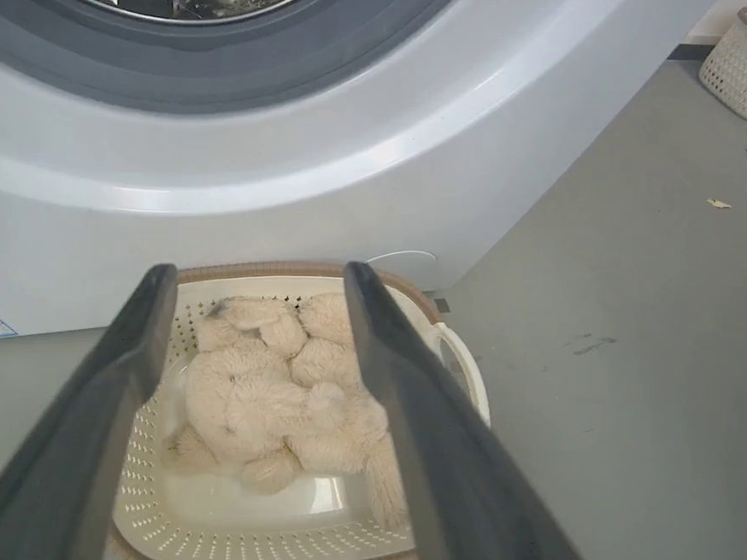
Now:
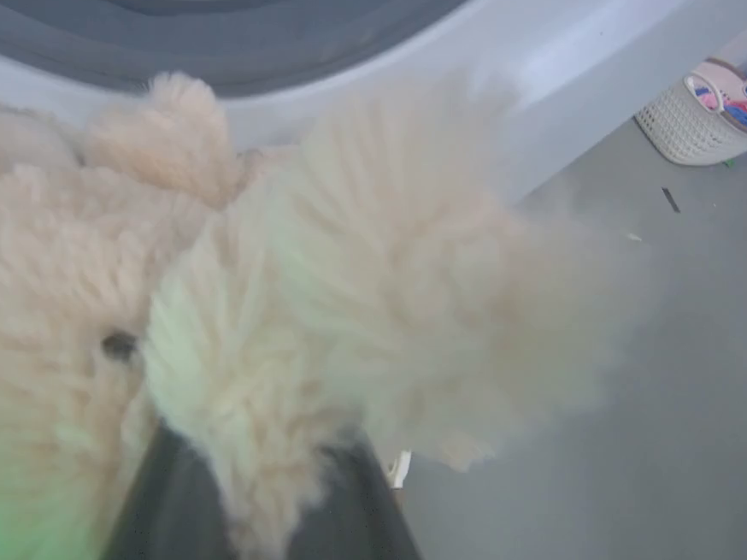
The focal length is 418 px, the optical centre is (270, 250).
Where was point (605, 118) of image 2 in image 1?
[622, 69]
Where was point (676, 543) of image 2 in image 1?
out of view
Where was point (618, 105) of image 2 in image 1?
[631, 54]
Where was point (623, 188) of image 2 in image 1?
[700, 155]
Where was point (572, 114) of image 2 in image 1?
[585, 71]
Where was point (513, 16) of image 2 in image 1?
out of view
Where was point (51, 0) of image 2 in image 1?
[121, 52]
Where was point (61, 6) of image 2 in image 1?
[128, 55]
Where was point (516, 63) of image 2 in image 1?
[518, 34]
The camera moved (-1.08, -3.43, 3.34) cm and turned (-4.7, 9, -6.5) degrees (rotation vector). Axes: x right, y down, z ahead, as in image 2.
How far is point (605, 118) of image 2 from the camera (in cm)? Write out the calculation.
Match in image 1: (622, 69)
Lens distortion: too large to triangulate
Depth by eye ~ 26.3 cm
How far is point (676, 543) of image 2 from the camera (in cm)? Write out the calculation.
Match in image 1: out of view, so can't triangulate
Depth by eye ~ 52.3 cm
